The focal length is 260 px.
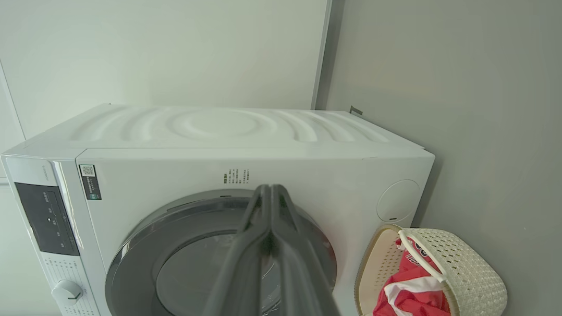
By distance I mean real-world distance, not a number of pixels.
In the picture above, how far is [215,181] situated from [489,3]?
55.6cm

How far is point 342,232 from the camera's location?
21.44 inches

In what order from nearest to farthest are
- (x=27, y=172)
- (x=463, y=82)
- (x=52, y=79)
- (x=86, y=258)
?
(x=27, y=172)
(x=86, y=258)
(x=463, y=82)
(x=52, y=79)

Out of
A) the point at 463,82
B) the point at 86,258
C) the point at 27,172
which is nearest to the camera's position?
the point at 27,172

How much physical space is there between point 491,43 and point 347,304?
627 mm

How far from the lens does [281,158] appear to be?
1.491 feet

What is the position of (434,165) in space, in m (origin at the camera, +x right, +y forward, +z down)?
(0.324, 0.560, 0.017)

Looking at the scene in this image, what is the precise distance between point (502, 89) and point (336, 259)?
434 mm

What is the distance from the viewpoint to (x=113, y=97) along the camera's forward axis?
909 millimetres

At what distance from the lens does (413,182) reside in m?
0.533

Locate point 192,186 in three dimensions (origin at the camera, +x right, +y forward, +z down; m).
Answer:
(-0.150, 0.422, 0.049)

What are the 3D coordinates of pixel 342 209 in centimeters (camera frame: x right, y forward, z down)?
(12.6, 52.3, 10.6)

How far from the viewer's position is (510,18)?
431 millimetres

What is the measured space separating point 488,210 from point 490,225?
0.026m

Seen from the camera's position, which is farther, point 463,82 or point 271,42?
point 271,42

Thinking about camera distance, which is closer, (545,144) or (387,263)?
(545,144)

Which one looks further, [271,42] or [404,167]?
[271,42]

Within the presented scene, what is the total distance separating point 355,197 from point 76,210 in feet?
1.663

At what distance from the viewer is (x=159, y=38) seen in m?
0.895

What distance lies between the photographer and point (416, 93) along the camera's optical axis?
2.072 feet

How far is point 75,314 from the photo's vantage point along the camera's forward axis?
0.464 m

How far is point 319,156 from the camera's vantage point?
0.473 meters

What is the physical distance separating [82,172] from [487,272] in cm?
65.6
